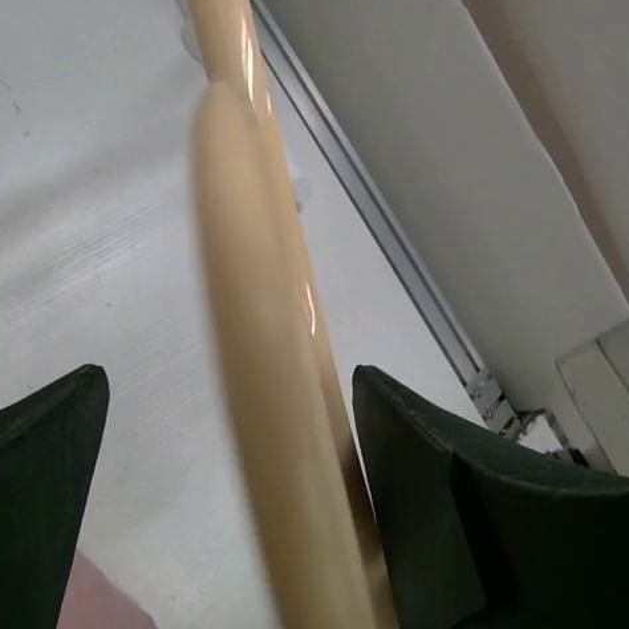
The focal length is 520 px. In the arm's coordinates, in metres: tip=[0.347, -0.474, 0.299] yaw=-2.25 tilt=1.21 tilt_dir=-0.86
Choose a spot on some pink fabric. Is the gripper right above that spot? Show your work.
Pink fabric: at (94, 603)
Going straight down, the gripper lands at: (227, 374)
Offset right in the picture: about 0.018 m (measured parallel to the ground, though from here the point appears left of the landing spot)
Offset up in the picture: about -0.113 m
Picture right, in the arm's axes = (cos(yaw), sin(yaw)) = (cos(-2.25), sin(-2.25)) = (-0.628, -0.778)
Picture up, in the arm's axes = (-sin(yaw), cos(yaw)) = (0.778, -0.628)
Move = offset right * picture right + offset up * picture up = 0.018 * (-0.628, -0.778) + (-0.113) * (0.778, -0.628) = (-0.099, 0.057) m
Target = tip + move = (0.347, -0.474) + (-0.099, 0.057) = (0.248, -0.417) m
Distance to move = sqrt((-0.099)^2 + 0.057^2) = 0.114 m
Lined up (within 0.02 m)? 0.114 >= 0.02, so no
